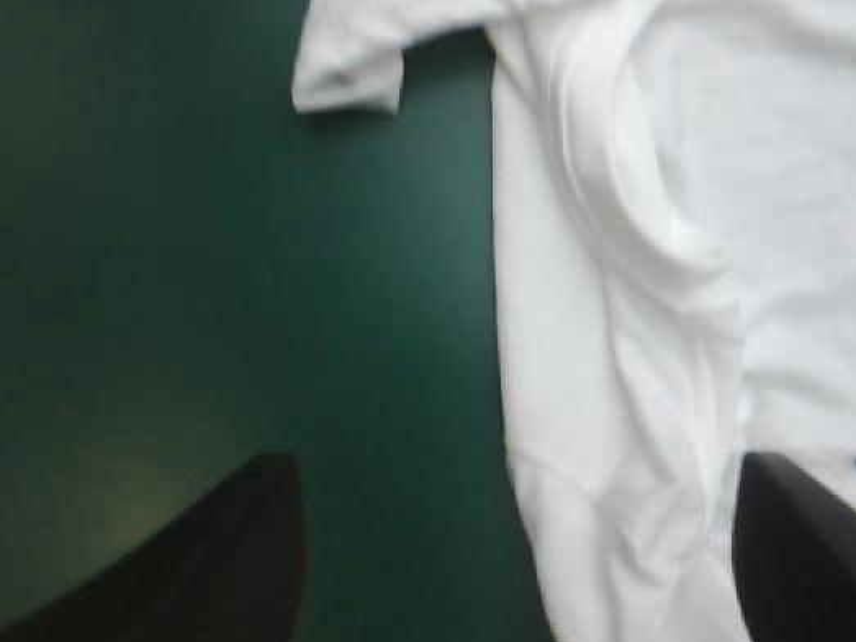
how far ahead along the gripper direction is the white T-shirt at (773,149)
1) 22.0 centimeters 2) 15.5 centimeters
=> 1) 22.0 centimeters
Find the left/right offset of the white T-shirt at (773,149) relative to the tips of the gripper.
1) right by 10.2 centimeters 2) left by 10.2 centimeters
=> 1) right by 10.2 centimeters
